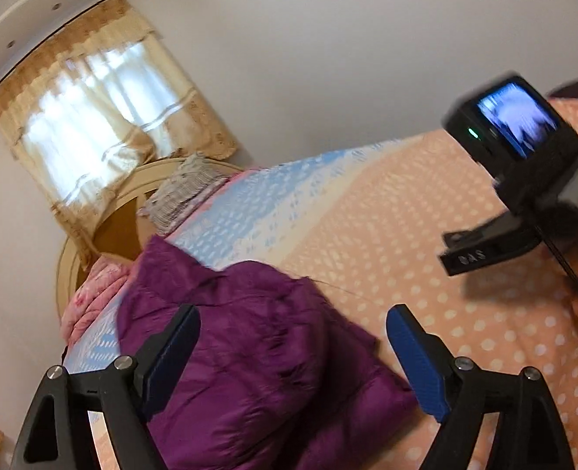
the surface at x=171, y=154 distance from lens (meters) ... 1.75
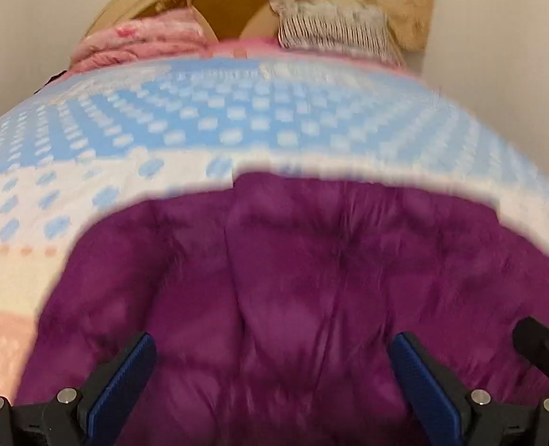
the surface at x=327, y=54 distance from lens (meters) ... 1.09
